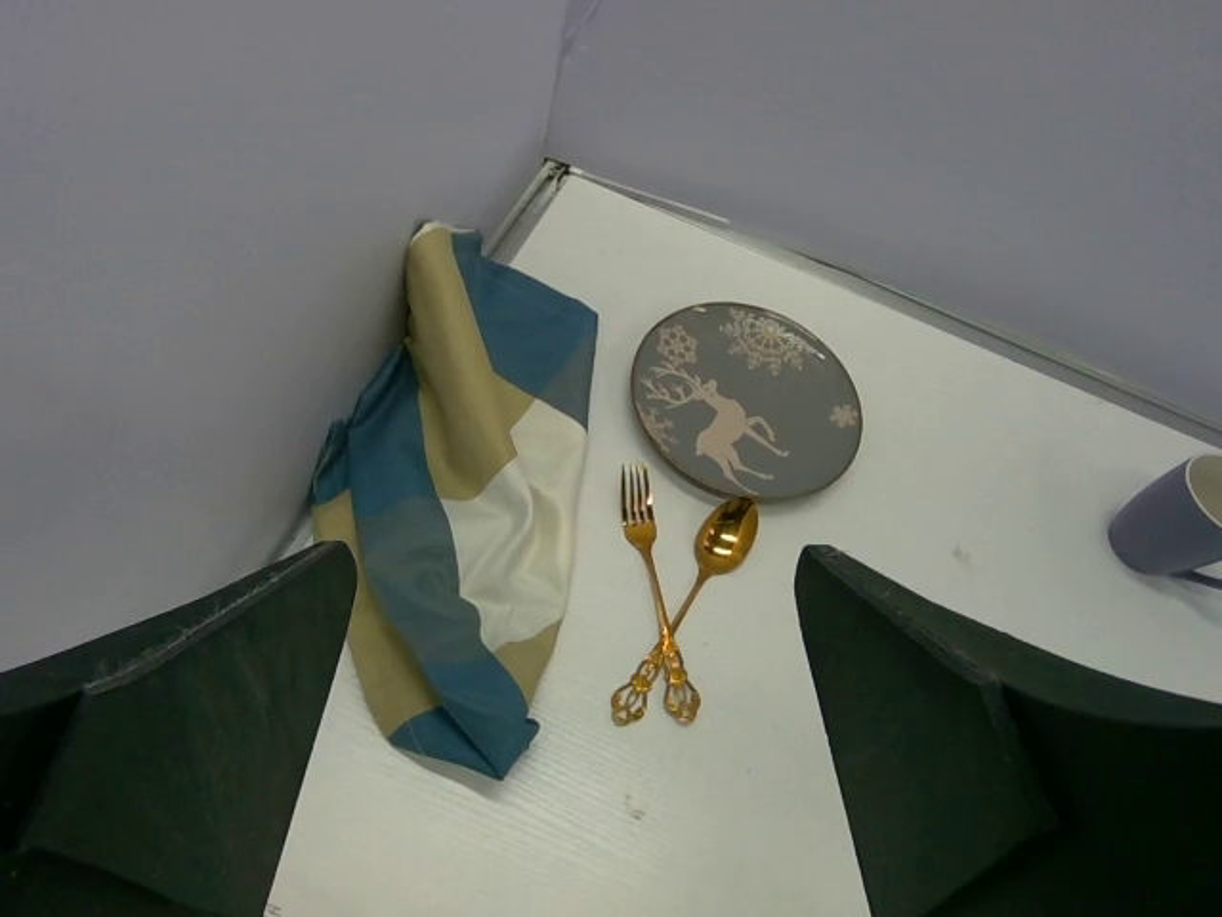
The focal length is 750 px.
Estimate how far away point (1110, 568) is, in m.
0.655
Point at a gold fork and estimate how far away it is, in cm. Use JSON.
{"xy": [638, 520], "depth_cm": 59.5}
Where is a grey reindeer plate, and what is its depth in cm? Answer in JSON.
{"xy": [745, 400], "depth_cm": 67.3}
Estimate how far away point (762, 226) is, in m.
0.800
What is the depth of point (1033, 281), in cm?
73.6
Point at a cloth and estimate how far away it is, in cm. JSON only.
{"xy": [447, 478], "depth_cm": 57.7}
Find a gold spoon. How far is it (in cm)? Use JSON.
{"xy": [728, 533], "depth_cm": 58.6}
